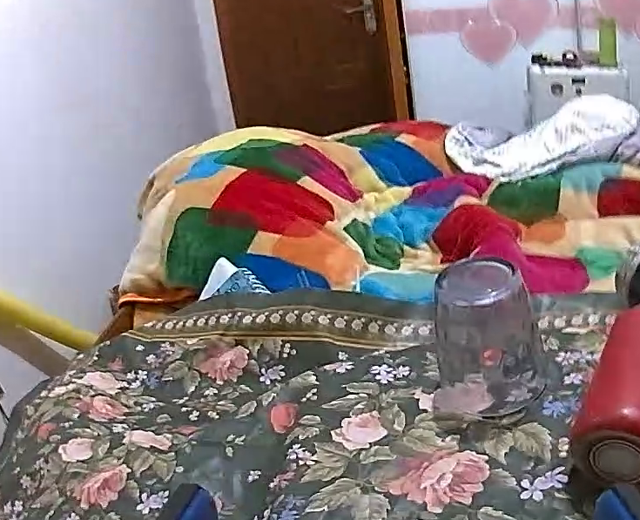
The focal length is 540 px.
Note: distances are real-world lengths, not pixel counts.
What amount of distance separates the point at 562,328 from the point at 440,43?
1908 millimetres

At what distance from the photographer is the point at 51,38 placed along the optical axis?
1.486m

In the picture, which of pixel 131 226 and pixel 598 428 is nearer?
pixel 598 428

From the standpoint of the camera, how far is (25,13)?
1.346 metres

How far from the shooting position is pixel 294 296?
0.593 meters

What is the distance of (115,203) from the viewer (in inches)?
73.30

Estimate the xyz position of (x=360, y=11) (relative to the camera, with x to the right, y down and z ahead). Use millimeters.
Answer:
(159, -1282, 2546)

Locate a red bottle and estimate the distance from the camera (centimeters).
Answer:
[637,397], 22.3 centimeters

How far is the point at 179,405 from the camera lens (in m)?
0.548

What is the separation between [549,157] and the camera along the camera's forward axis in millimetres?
921

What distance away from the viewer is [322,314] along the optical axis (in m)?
0.574

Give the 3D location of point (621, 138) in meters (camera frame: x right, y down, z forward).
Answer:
(0.499, -0.226, 0.797)

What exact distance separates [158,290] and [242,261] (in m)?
0.197

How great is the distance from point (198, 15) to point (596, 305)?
2.773m

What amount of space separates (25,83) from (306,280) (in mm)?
1275

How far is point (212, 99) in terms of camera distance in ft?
9.385

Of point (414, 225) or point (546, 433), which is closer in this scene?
point (546, 433)

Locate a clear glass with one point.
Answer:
(487, 341)

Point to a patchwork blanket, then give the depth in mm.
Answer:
[337, 205], 821 mm

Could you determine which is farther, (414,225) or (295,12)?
(295,12)
